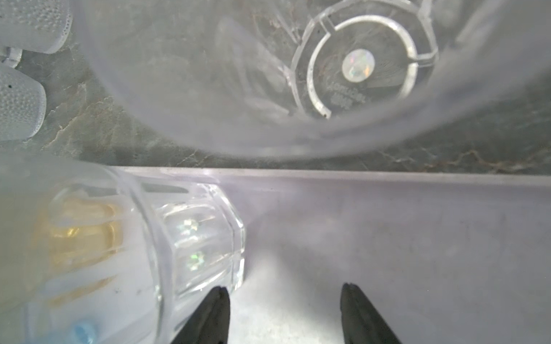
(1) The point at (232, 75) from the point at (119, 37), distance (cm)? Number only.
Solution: 10.8
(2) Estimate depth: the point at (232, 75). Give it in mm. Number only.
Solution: 135
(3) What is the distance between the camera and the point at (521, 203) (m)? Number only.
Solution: 0.080
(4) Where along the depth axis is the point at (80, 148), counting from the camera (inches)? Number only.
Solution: 7.5
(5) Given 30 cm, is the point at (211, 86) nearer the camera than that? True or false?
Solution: True.
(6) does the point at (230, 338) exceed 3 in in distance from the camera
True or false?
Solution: True.
